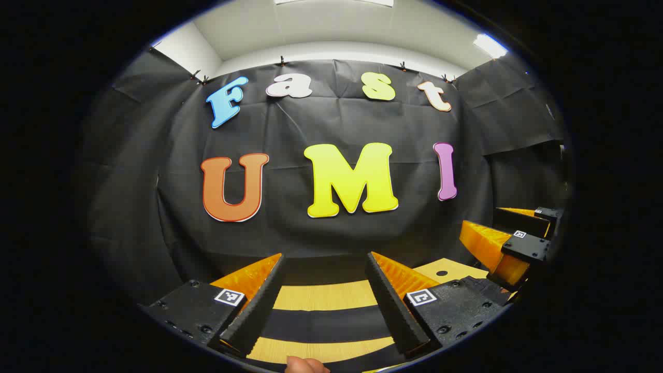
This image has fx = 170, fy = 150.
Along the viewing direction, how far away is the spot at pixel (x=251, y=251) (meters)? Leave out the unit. 0.514
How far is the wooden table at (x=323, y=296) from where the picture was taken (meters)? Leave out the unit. 0.480
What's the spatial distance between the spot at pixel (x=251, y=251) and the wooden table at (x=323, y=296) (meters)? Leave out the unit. 0.318
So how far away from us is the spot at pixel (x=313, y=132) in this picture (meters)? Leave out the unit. 0.612
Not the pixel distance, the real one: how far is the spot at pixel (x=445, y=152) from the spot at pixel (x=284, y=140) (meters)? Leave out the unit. 0.726
